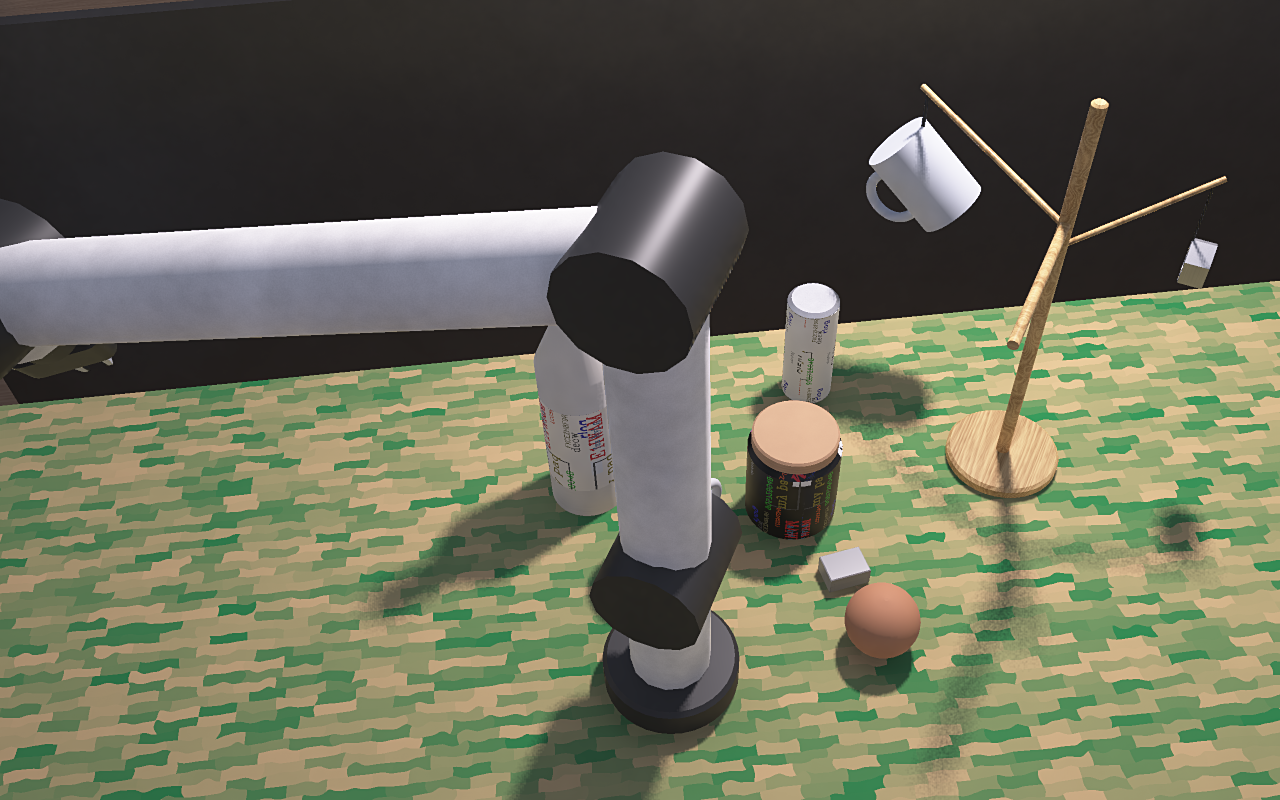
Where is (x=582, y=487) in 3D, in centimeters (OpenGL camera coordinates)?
(-5.6, -8.6, -116.5)

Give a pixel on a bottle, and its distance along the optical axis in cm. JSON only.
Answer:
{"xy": [574, 425], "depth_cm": 109.9}

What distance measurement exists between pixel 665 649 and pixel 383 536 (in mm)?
358

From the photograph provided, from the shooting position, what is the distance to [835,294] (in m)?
1.210

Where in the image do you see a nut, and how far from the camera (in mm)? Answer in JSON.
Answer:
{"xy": [1197, 263], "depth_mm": 1019}

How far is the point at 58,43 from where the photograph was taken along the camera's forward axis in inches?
54.91

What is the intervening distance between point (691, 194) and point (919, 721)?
562mm

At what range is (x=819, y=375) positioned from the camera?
4.117 feet

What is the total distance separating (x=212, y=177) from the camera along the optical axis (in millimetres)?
1549

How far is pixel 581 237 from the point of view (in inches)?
26.89

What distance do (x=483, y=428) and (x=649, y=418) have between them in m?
0.543

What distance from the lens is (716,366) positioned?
4.378ft

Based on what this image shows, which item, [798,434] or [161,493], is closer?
[798,434]

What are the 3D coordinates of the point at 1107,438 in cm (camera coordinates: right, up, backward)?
(48.7, -4.0, -124.1)

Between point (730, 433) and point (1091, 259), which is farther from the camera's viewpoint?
point (1091, 259)

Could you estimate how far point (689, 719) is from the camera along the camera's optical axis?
101.4 cm

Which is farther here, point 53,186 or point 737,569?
point 53,186

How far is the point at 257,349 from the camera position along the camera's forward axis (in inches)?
69.91

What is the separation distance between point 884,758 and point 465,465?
0.515 metres
